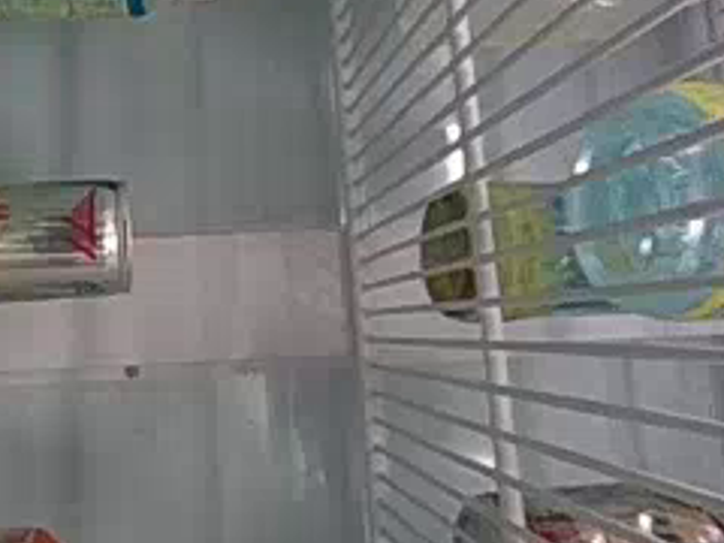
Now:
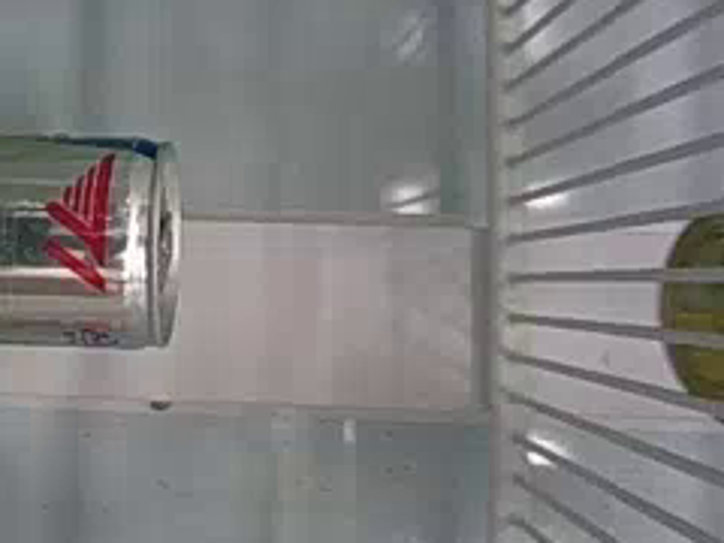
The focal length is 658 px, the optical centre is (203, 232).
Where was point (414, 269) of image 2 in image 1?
[300, 262]
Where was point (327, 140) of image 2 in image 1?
[236, 179]
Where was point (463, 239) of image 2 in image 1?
[330, 238]
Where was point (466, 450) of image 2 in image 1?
[347, 384]
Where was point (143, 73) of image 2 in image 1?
[105, 142]
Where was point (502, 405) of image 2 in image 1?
[364, 347]
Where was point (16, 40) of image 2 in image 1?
[14, 124]
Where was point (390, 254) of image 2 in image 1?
[283, 253]
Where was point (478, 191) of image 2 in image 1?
[340, 207]
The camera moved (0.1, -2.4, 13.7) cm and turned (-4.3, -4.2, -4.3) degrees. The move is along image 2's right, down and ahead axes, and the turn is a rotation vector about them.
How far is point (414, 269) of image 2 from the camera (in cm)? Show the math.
Match in image 1: (300, 262)
Lens distortion: small
With the camera's turn undone = (300, 262) rotated by (4.3, 4.2, 4.3) degrees = (349, 222)
Parallax in x = 349 − 414 = -65 px
Pixels from centre = 349 − 203 = 146 px
Depth = (focal length × move right − pixels from centre × move ahead) / parallax = (658 × 0.1 − 146 × 13.7) / (-65) = (65.8 − 2000.2) / (-65) = -1934.4 / (-65) = 29.8 cm
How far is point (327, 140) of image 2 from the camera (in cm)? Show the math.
Match in image 1: (236, 179)
Lens distortion: small
With the camera's turn undone = (236, 179) rotated by (4.3, 4.2, 4.3) degrees = (291, 133)
Parallax in x = 291 − 327 = -36 px
Pixels from centre = 291 − 203 = 88 px
Depth = (focal length × move right − pixels from centre × move ahead) / parallax = (658 × 0.1 − 88 × 13.7) / (-36) = (65.8 − 1205.6) / (-36) = -1139.8 / (-36) = 31.7 cm
